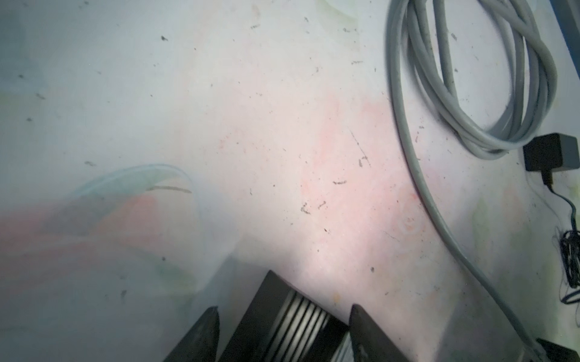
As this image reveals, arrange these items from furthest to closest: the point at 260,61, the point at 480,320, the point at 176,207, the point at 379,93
the point at 480,320 > the point at 379,93 > the point at 260,61 > the point at 176,207

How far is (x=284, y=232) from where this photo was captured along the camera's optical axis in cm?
11.5

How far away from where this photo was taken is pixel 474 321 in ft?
0.578

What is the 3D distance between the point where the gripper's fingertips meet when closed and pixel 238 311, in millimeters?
23

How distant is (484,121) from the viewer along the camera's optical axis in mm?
205

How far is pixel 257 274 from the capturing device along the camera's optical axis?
10.8cm

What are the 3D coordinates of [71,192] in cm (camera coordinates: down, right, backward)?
(-0.2, -8.6, -8.2)

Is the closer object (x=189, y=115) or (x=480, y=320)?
(x=189, y=115)

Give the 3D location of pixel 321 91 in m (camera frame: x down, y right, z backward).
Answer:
(-0.063, 0.025, -0.132)

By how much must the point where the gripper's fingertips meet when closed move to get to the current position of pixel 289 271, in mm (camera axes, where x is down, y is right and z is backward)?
(-11, 5, -20)

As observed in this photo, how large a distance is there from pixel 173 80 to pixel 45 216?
0.074 meters

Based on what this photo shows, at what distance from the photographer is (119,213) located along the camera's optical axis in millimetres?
88

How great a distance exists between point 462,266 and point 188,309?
215mm

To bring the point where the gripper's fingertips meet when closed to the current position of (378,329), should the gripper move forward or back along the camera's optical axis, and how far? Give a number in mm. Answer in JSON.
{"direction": "back", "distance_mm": 19}

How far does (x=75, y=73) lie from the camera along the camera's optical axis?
0.281 feet

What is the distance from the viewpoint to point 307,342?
83 millimetres

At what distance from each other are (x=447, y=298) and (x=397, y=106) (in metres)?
0.149

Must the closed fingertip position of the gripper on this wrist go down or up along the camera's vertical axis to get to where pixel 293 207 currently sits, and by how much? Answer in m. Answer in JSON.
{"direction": "up", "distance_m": 0.045}

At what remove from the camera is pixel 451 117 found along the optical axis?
0.539 ft

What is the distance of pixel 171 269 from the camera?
3.68 inches

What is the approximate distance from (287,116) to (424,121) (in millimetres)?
127

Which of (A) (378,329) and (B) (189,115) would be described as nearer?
(A) (378,329)

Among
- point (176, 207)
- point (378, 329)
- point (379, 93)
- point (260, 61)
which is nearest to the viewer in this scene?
point (378, 329)

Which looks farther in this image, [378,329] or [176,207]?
[176,207]

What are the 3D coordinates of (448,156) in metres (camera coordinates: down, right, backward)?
(-0.033, 0.146, -0.179)

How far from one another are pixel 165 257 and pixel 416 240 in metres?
0.168

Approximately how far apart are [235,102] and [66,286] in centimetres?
10.5
